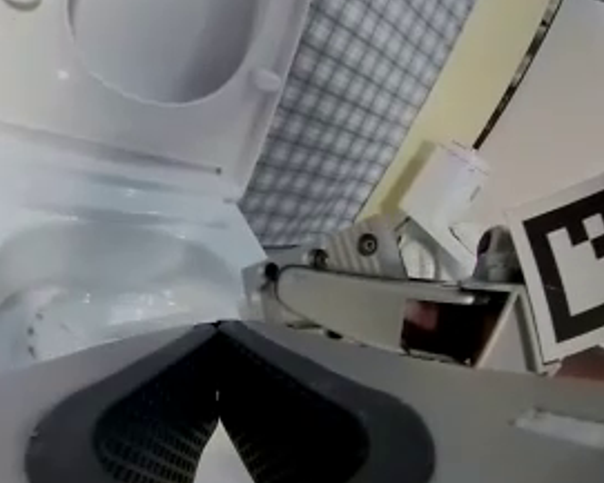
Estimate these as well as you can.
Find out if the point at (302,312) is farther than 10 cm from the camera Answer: Yes.
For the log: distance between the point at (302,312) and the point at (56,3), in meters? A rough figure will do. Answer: 0.32
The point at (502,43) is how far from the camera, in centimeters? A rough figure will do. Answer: 124
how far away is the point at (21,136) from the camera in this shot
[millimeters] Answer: 247
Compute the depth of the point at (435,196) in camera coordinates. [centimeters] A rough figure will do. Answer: 127
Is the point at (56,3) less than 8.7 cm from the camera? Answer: No.
